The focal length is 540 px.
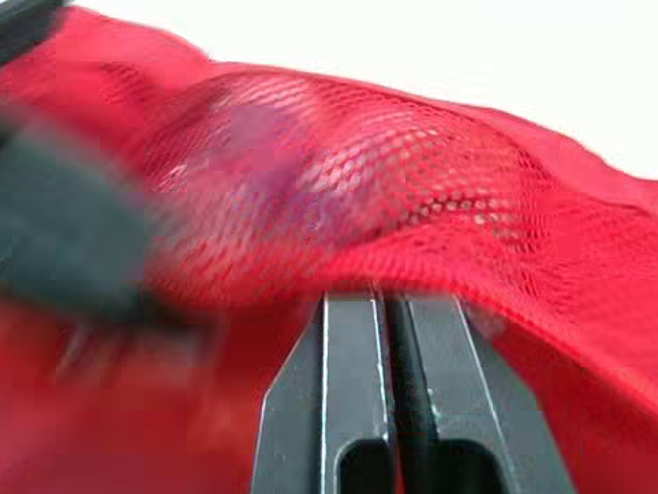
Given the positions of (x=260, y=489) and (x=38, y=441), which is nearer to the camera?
(x=260, y=489)

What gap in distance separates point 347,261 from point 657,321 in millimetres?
74

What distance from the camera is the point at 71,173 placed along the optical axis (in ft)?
0.336

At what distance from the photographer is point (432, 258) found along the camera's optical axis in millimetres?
83

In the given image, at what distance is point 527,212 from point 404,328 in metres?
0.056

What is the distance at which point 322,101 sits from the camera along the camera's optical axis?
12.7cm

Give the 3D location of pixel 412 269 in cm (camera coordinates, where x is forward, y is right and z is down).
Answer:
(7.9, 1.2, 0.3)

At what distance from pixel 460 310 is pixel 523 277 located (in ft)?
0.109

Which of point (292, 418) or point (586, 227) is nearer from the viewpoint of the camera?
point (292, 418)

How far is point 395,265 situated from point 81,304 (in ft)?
0.186

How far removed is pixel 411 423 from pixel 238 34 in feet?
0.628

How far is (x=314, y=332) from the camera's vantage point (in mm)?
71

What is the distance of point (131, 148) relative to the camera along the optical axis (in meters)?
0.137

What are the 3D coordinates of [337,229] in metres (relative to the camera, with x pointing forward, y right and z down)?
(0.090, 0.002, -0.003)

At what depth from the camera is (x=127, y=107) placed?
0.149m

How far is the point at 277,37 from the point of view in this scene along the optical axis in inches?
8.63

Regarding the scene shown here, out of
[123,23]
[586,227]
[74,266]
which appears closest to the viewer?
[74,266]

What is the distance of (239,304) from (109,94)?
3.44 inches

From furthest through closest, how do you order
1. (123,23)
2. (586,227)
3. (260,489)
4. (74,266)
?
1. (123,23)
2. (586,227)
3. (74,266)
4. (260,489)

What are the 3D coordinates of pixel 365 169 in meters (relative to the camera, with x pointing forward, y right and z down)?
(0.097, 0.007, -0.014)

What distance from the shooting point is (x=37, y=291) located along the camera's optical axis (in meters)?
0.093

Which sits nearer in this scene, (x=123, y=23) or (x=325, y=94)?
(x=325, y=94)

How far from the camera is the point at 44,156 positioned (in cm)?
10.2
